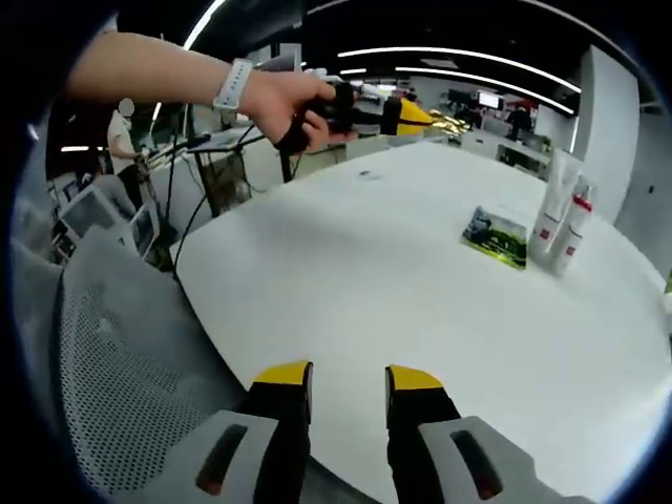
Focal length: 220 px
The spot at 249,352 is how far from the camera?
about 7.2 inches
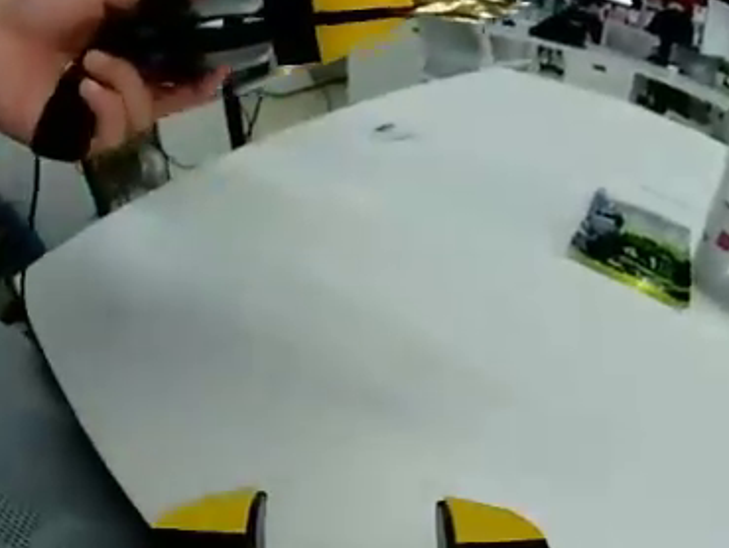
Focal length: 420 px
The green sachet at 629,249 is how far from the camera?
about 12.2 inches
